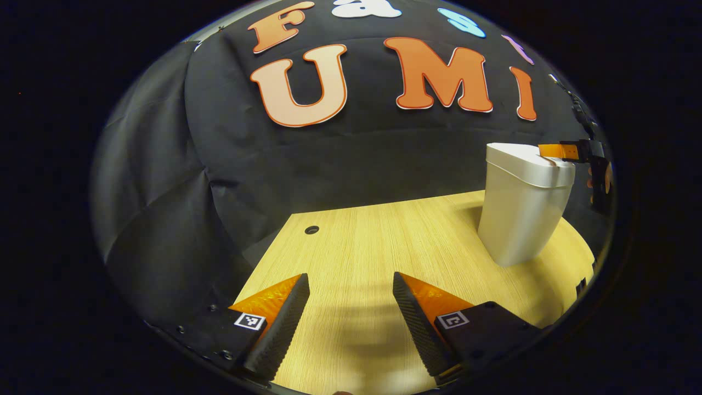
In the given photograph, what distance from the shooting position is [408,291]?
0.104 metres

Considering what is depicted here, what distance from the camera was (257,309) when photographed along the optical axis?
0.250 feet

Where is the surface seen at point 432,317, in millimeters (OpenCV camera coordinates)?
(46, 75, 70)

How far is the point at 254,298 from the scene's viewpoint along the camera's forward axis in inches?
3.43

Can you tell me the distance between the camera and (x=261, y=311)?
0.074 metres

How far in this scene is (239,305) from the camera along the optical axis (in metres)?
0.076

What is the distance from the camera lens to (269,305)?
0.272ft

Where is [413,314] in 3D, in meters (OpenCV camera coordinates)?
(0.039, 0.080, 0.082)

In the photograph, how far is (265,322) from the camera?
64 mm

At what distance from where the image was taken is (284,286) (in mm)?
110
